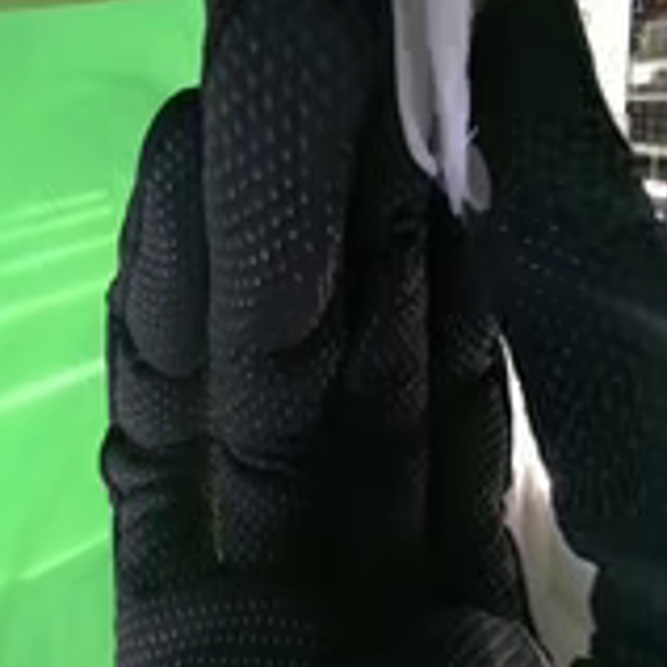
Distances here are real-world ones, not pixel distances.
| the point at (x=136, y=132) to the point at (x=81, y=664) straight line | 76 cm. |
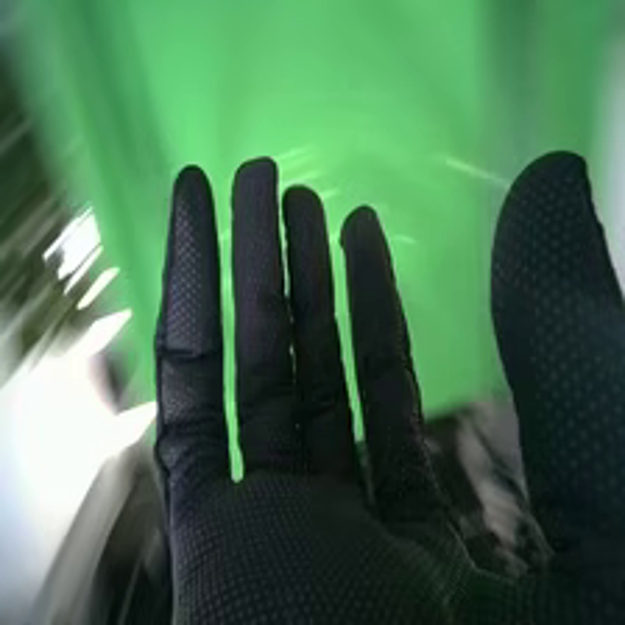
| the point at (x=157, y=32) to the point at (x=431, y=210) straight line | 100 cm. |
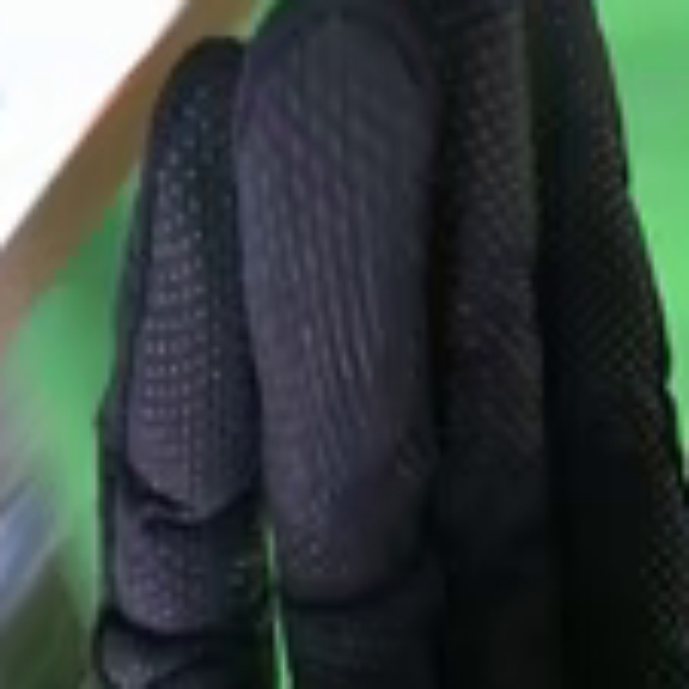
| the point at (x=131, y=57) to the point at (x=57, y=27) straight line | 4 cm. |
